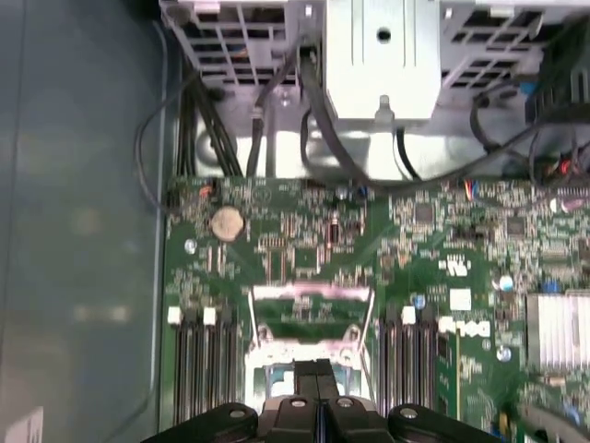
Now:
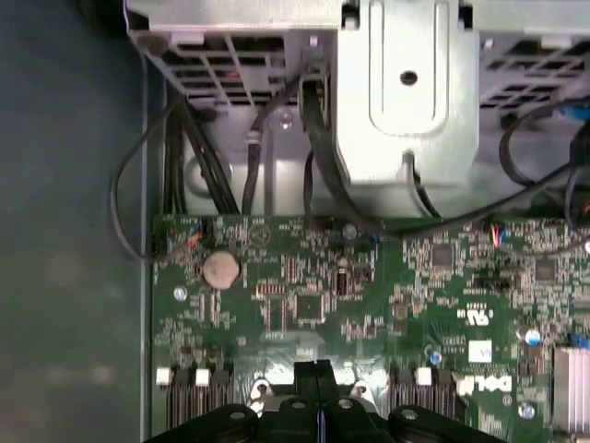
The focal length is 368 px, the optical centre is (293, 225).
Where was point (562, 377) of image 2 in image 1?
[535, 322]
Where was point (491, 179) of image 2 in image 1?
[465, 149]
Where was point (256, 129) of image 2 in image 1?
[260, 106]
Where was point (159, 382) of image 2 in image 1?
[169, 322]
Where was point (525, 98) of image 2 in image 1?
[490, 75]
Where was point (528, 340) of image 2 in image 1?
[502, 286]
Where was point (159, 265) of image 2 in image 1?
[172, 221]
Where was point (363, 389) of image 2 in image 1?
[355, 334]
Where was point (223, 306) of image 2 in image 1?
[228, 258]
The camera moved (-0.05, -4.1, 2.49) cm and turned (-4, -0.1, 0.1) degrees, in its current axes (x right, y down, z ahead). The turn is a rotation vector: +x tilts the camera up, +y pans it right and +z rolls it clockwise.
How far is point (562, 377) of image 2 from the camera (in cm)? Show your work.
Match in image 1: (535, 322)
Lens distortion: small
With the camera's turn undone = (535, 322) rotated by (4, 0.1, -0.1) degrees = (532, 295)
Disparity in y = 295 - 377 = -82 px
Pixels from centre = 295 - 225 = 70 px
Depth = (focal length × move down - pixels from centre × move ahead) / disparity = (368 × (-4.1) - 70 × 2.49) / (-82) = (-1508.8 - 174.3) / (-82) = -1683.1 / (-82) = 20.5 cm
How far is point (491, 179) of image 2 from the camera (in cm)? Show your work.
Match in image 1: (465, 149)
Lens distortion: small
With the camera's turn undone = (465, 149) rotated by (4, 0.1, -0.1) degrees = (469, 121)
Disparity in y = 121 - 179 = -58 px
Pixels from centre = 121 - 225 = -104 px
Depth = (focal length × move down - pixels from centre × move ahead) / disparity = (368 × (-4.1) - (-104) × 2.49) / (-58) = (-1508.8 - (-258.96)) / (-58) = -1249.84 / (-58) = 21.5 cm
